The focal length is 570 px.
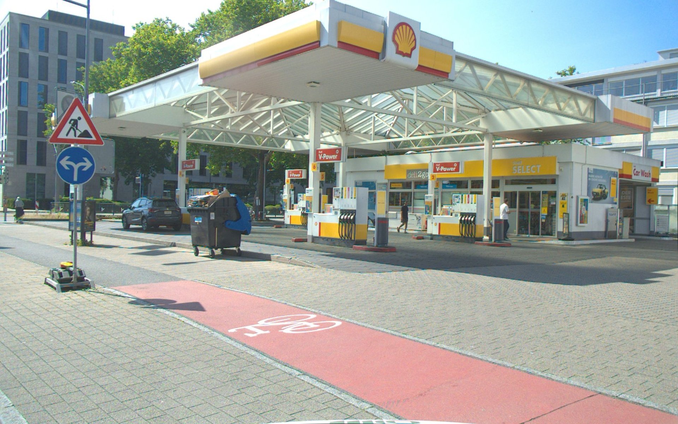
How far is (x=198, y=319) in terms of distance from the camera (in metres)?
7.25

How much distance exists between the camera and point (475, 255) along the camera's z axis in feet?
57.6

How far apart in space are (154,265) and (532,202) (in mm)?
24809

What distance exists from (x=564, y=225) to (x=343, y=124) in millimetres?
14743

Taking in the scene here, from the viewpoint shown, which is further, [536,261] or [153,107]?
[153,107]

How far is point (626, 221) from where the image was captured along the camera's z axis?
33.9 m

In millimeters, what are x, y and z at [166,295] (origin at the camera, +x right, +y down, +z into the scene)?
(-2747, 1287, 8811)

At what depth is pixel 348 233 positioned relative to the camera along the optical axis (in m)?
19.3

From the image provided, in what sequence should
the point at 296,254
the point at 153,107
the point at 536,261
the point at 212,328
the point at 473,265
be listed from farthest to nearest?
the point at 153,107 → the point at 536,261 → the point at 296,254 → the point at 473,265 → the point at 212,328

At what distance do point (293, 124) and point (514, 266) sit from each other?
2191 centimetres

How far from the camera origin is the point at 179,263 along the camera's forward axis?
42.8 ft

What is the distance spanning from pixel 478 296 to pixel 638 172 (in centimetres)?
2604

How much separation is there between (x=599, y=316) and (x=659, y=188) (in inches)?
1503

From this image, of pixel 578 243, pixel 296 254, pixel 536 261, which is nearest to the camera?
pixel 296 254

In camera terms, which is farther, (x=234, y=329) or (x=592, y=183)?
(x=592, y=183)

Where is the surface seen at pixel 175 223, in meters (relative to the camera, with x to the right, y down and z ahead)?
(-7.89, 0.64, 26.66)

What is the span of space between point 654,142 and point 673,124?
1.65 m

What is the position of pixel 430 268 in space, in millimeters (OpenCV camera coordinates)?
(2019, 1319, 13327)

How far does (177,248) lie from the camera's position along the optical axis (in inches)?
655

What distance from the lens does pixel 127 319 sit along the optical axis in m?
7.17

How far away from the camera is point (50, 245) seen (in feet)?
58.8

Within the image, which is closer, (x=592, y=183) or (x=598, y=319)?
(x=598, y=319)

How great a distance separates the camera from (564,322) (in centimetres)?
691
